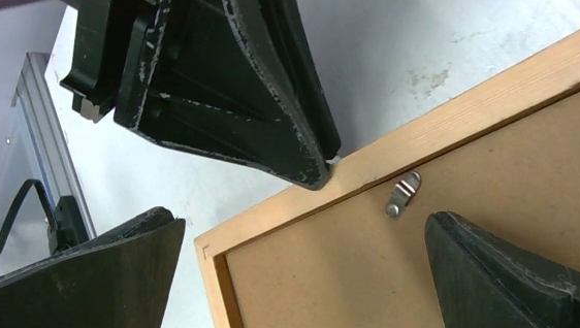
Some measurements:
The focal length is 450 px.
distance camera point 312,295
It's about 22 centimetres away.
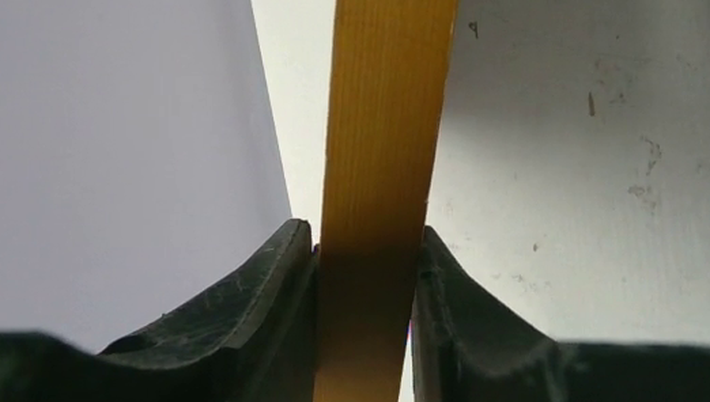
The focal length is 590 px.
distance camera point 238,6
It's about 60 centimetres away.
